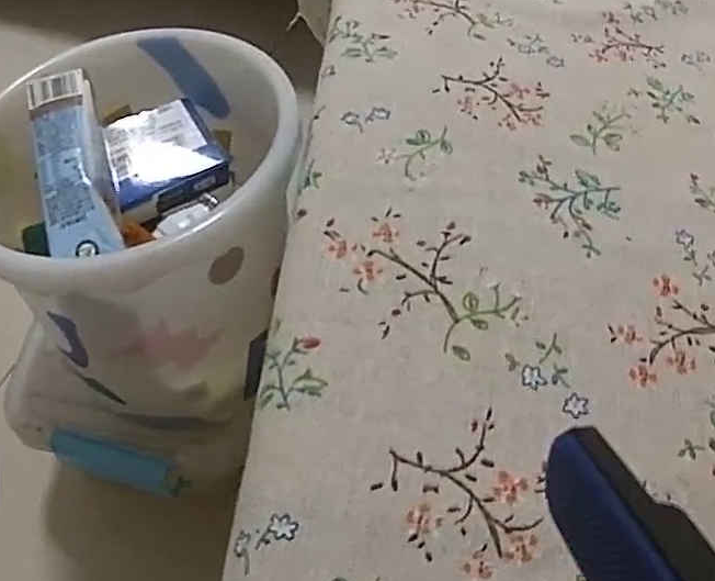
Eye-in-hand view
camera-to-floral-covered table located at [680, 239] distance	266 millimeters
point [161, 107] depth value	373 millimeters
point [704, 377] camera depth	227 millimeters
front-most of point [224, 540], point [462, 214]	point [462, 214]
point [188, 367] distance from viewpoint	348 millimeters
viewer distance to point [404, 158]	293 millimeters
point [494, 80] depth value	321 millimeters
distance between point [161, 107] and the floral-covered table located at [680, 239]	288 millimeters
